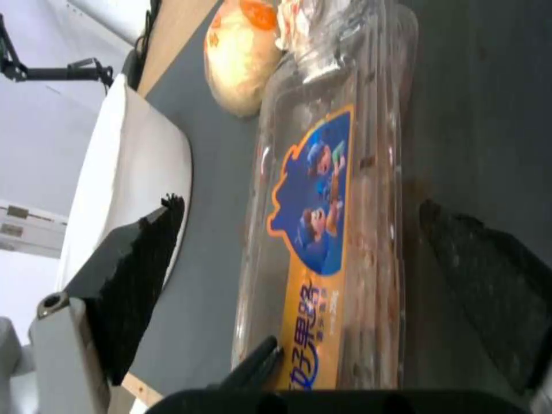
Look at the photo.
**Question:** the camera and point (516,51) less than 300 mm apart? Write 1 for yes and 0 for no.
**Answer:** 1

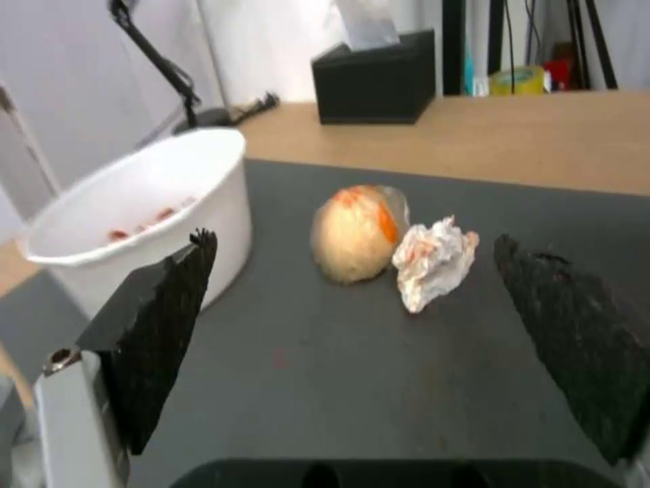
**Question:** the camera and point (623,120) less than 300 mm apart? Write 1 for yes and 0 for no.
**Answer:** 0

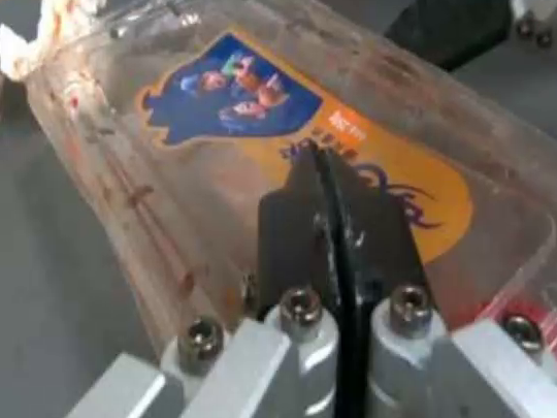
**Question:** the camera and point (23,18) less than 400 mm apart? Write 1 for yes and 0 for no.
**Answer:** 1

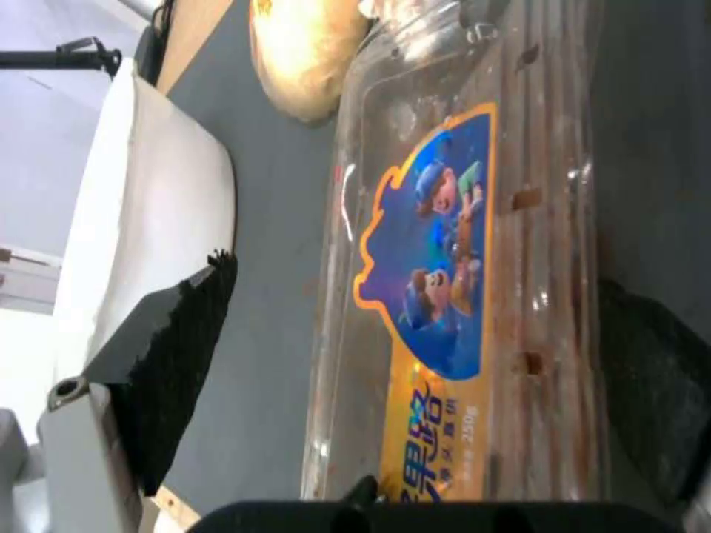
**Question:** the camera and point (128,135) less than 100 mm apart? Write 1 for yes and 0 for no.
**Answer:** 0

